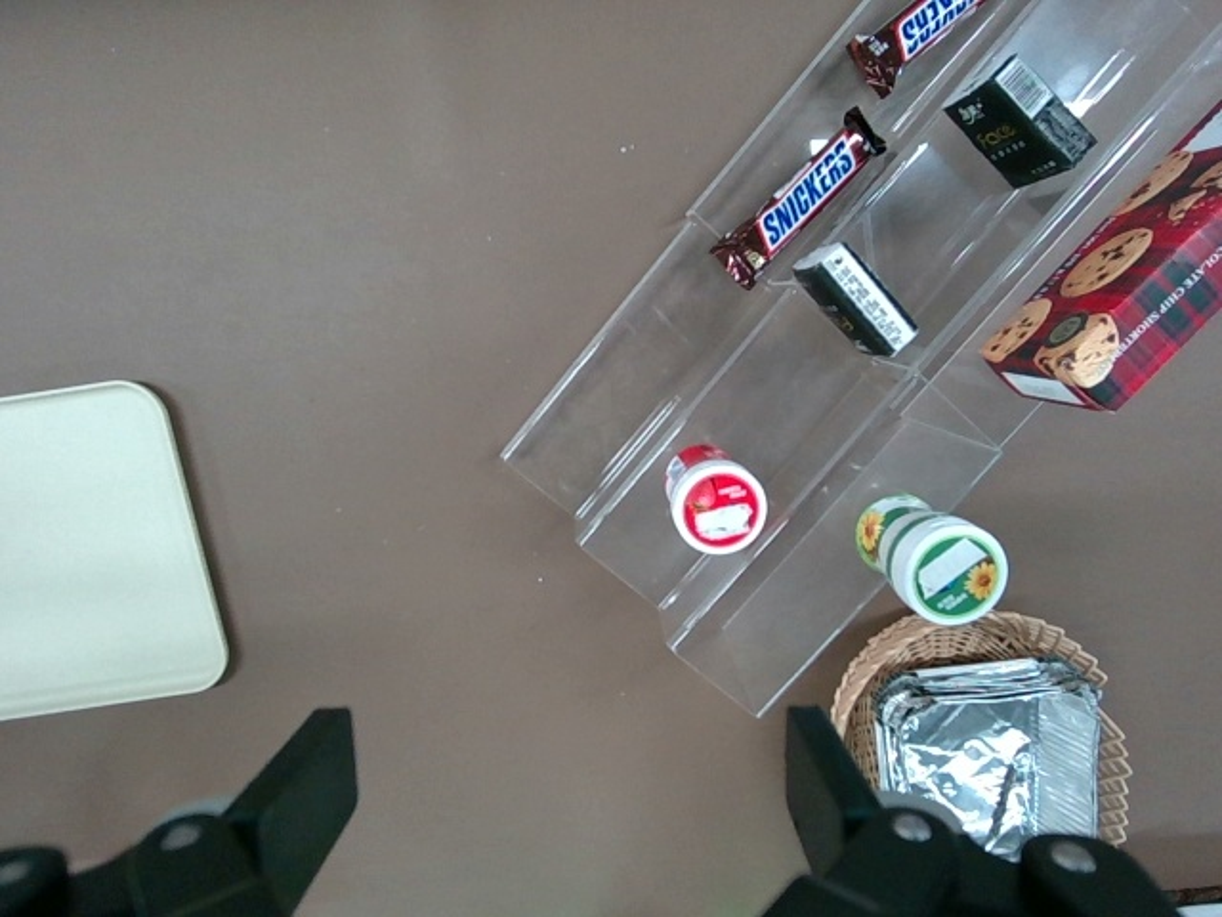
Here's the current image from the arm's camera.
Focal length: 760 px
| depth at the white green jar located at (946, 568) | 378 mm |
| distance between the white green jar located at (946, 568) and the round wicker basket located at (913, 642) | 286 mm |
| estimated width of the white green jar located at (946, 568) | 50 mm |
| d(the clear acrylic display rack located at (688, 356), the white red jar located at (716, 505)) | 224 mm |
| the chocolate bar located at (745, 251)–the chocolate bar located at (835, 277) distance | 104 mm |
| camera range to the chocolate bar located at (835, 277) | 422 mm |
